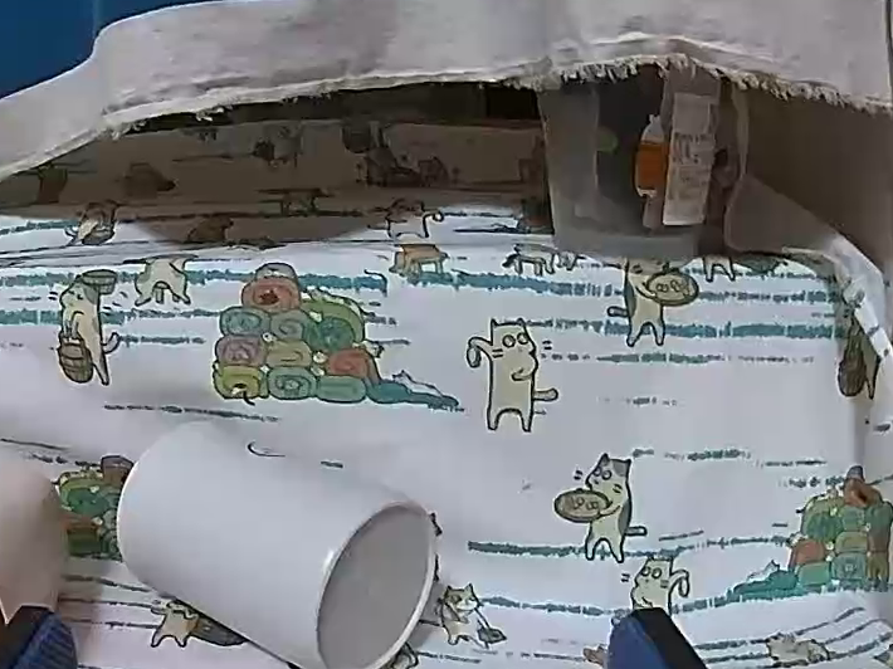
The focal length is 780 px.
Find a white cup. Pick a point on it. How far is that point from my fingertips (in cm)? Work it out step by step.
Where the fingertips would meet: at (350, 618), depth ≈ 12.9 cm
White cup: at (305, 557), depth ≈ 26.4 cm
Forward = object depth − fingertip depth = 26.4 − 12.9 = 13.5 cm
Right of the fingertips ≈ -1.5 cm
Down from the fingertips ≈ 1.6 cm
Total distance = √(forward² + right² + down²) = √(13.5² + (-1.5)² + 1.6²) = 13.7 cm
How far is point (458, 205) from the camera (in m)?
0.427
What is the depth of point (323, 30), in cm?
30.7
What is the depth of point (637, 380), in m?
0.343
